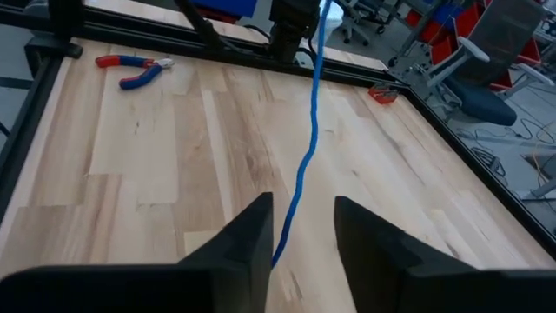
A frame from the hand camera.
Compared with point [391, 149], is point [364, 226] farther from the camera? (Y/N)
N
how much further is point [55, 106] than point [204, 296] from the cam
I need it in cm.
approx. 29.0 centimeters
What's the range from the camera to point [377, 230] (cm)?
approx. 7.5 centimeters
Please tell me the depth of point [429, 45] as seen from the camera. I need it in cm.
approx. 300.6 centimeters
